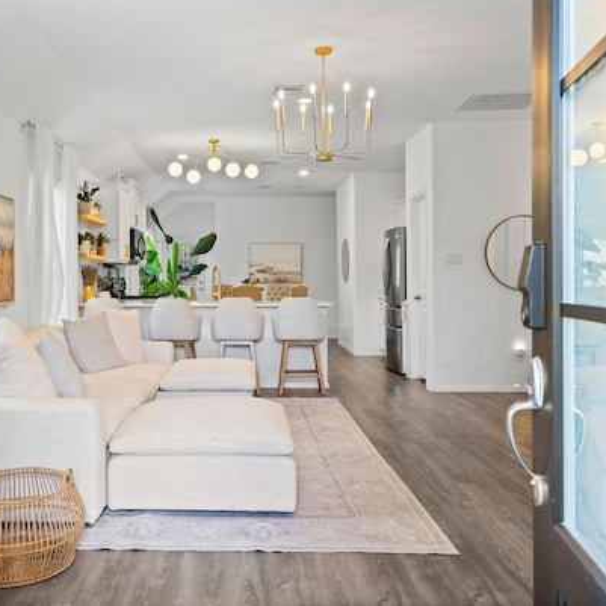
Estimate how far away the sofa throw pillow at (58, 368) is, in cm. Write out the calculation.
Edge pixels: (45, 331), (76, 397)
Real size ~ 37.9 cm
Size in pixels = sqrt((76 - 45)**2 + (397 - 331)**2) = 73 px
Focal length ~ 650 px
Distance from the camera = focal length * real size / size in pixels = 650 * 37.9 / 73 = 337.5 cm
